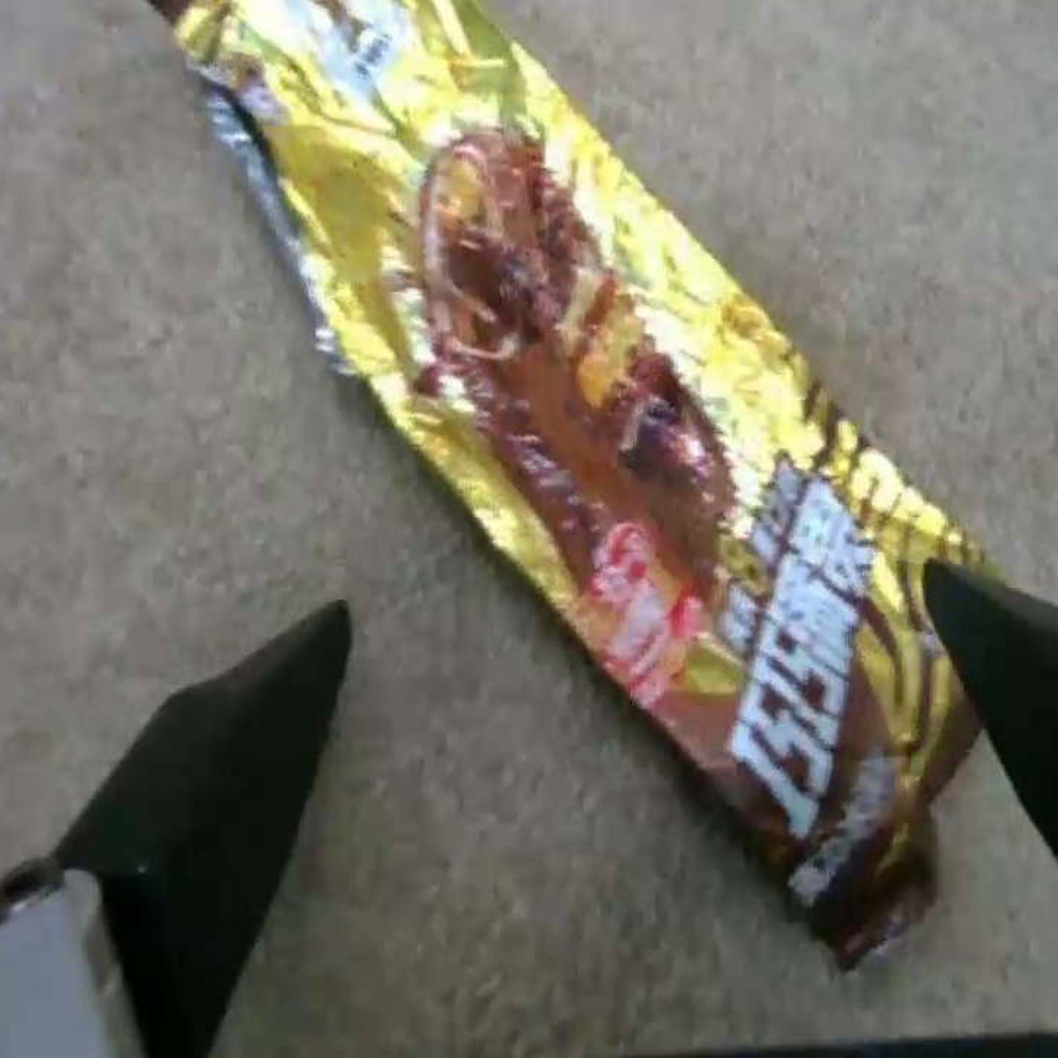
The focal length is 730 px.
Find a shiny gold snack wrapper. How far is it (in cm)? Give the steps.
Position in the image: (617, 413)
Opposite edges: (474, 515), (740, 289)
Size in the image = √((740 − 474)² + (515 − 289)²) = 349 px
Actual size ≈ 6.9 cm
Depth = focal length × actual size / size in the image = 730 × 6.9 / 349 = 14.4 cm
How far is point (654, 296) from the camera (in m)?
0.15
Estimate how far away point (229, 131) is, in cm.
15.6
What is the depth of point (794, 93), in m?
0.22
